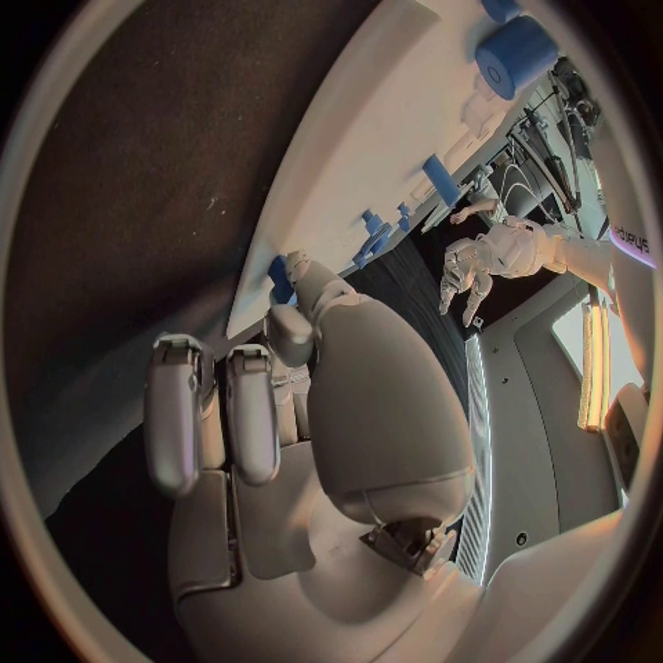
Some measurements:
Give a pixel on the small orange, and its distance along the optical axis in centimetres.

Not in view

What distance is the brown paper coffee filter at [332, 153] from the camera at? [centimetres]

Not in this picture

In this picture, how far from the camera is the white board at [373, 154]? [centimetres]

7.6 cm

